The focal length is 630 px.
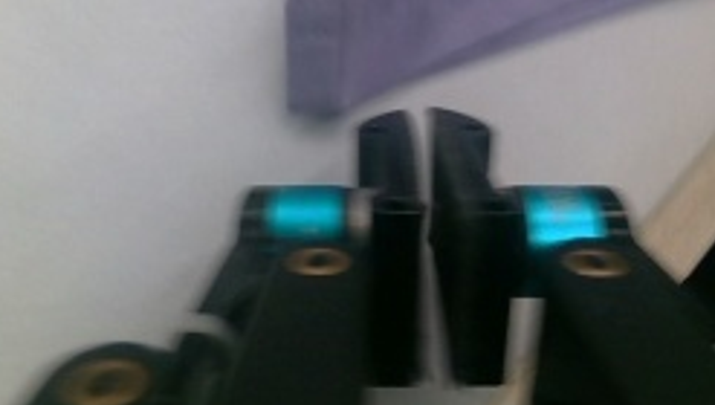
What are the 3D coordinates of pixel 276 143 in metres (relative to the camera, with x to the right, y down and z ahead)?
(-0.016, -0.012, 0.123)

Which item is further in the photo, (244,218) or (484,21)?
(484,21)

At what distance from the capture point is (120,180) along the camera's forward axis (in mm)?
119

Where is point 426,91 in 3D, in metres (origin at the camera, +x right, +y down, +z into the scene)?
(0.014, -0.023, 0.126)

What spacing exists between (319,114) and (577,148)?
0.06 meters

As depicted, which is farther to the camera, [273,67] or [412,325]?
[273,67]

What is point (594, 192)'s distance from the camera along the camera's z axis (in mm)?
86

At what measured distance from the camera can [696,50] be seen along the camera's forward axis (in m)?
0.14

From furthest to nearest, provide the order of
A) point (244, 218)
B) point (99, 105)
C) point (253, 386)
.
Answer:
point (99, 105) > point (244, 218) > point (253, 386)

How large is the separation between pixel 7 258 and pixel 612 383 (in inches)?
4.01

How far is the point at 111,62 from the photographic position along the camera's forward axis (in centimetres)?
12.6

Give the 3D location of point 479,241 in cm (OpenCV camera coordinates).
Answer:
(1.6, 0.5, 8.1)

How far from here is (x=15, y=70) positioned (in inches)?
4.90

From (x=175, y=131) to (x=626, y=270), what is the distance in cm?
8.6

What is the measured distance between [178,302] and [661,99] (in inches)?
4.32

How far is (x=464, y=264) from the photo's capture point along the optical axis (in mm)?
83

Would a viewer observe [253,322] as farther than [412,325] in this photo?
No

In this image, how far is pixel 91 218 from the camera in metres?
0.12

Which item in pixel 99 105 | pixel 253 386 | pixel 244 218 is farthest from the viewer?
pixel 99 105

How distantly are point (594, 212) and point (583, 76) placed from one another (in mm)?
65

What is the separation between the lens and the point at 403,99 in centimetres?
12.5

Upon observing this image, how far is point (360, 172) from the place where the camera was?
9.8 centimetres

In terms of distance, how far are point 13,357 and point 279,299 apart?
6.5 centimetres
